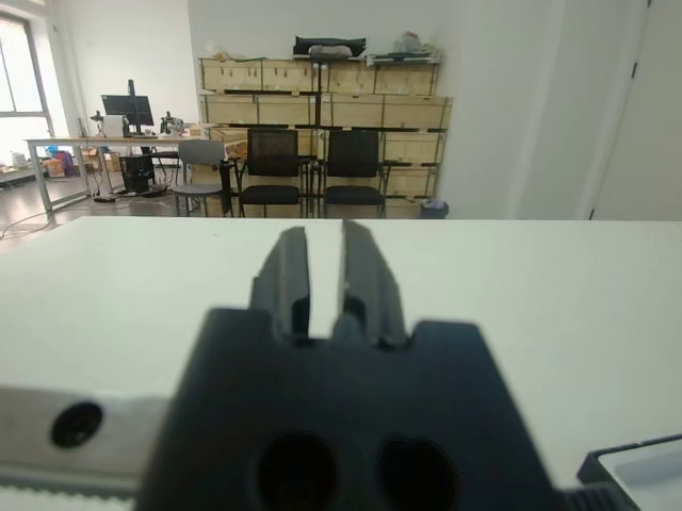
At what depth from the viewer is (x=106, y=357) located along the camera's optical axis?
0.266m

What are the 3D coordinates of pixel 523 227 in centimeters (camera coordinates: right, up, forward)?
(41.2, 6.1, 64.3)

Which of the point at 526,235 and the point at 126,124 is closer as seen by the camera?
the point at 526,235

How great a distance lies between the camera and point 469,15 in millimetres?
2396

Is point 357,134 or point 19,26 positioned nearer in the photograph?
point 357,134

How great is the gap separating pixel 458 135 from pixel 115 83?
3793mm

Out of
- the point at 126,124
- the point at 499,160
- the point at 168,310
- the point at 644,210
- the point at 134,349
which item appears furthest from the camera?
the point at 126,124

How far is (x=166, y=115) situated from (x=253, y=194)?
201.5 cm

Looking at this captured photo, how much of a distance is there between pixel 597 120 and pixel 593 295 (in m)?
2.921

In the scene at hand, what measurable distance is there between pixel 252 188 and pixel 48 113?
3.243 m

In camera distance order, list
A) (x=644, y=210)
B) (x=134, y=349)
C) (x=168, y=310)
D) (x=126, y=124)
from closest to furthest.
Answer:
(x=134, y=349) < (x=168, y=310) < (x=644, y=210) < (x=126, y=124)

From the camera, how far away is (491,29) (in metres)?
2.392

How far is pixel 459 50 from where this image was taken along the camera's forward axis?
2502 millimetres

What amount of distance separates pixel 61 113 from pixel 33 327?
4.793 m

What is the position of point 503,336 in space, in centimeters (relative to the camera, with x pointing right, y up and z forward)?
(17.7, -7.8, 30.8)

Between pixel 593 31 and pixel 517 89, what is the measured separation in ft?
2.027

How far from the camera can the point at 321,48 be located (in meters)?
2.759

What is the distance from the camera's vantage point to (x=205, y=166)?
2.437 metres

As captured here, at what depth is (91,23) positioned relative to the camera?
3.405 m

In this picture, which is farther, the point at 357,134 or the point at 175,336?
the point at 357,134

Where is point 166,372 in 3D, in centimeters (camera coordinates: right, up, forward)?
(-12.5, -9.3, 25.2)

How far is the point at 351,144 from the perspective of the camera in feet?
8.657

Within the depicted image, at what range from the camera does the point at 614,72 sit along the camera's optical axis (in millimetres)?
2296
